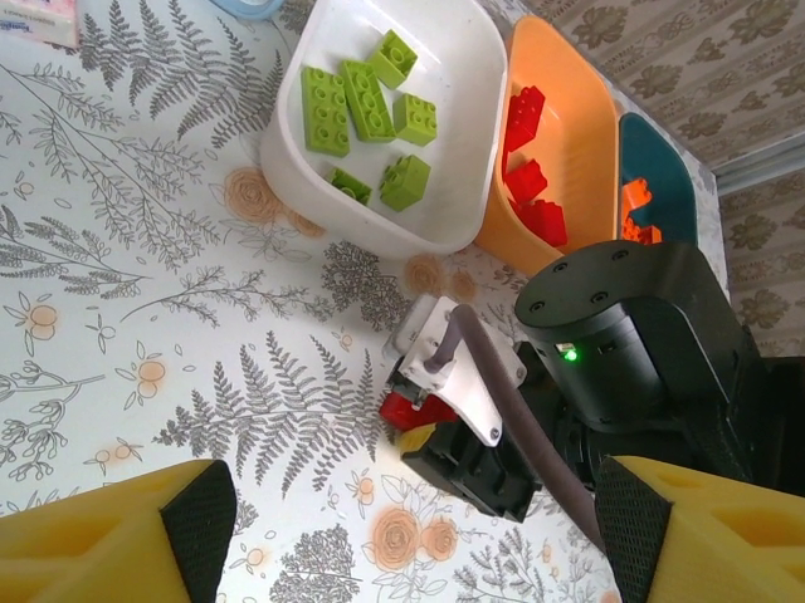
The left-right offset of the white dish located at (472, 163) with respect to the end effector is 0.049m to the right.
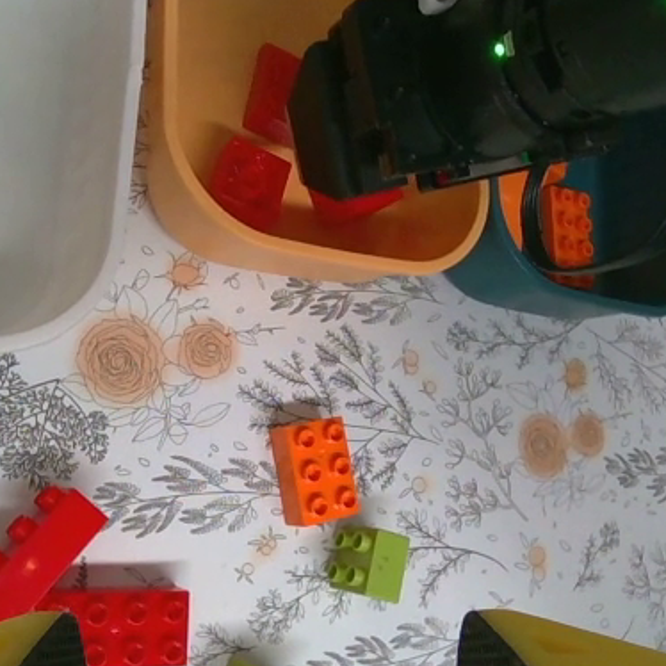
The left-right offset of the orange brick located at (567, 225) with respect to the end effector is 0.189m to the right.
